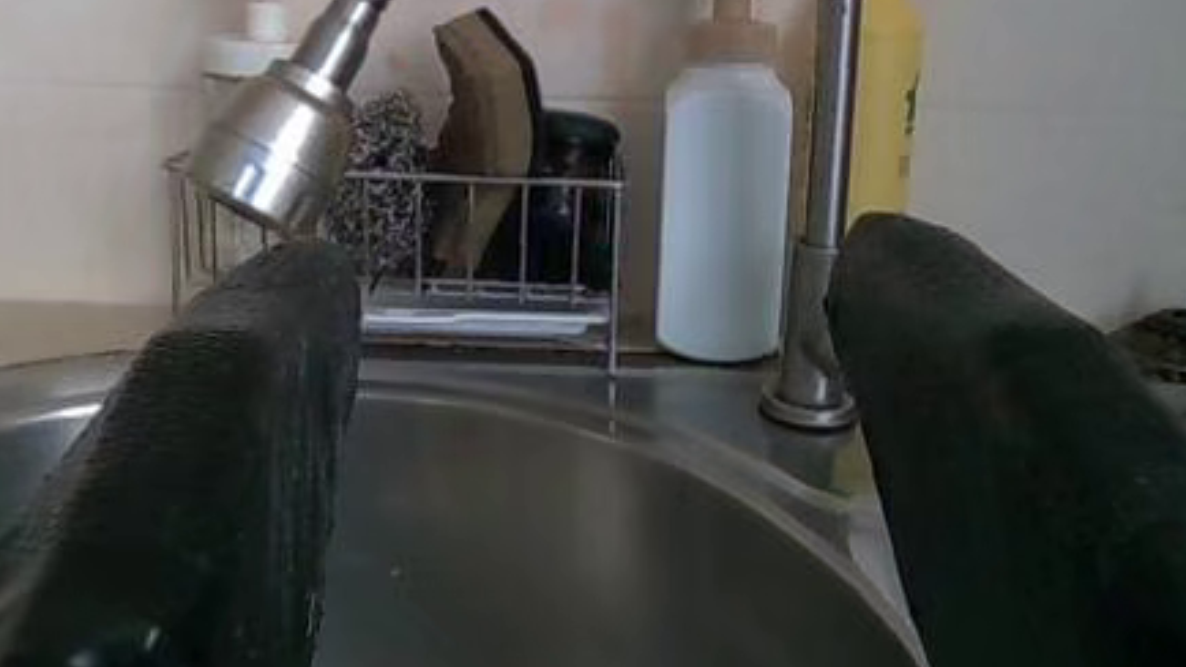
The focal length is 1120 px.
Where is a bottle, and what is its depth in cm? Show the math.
Pixel: (728, 105)
Opposite edges: (664, 144), (790, 151)
Apparent span = √((790 − 664)² + (151 − 144)²) = 126 px
True span ≈ 5.3 cm
Depth = focal length × true span ÷ apparent span = 1120 × 5.3 ÷ 126 = 47.1 cm
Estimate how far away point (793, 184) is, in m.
0.481
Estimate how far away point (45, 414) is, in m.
0.440
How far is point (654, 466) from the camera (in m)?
0.419
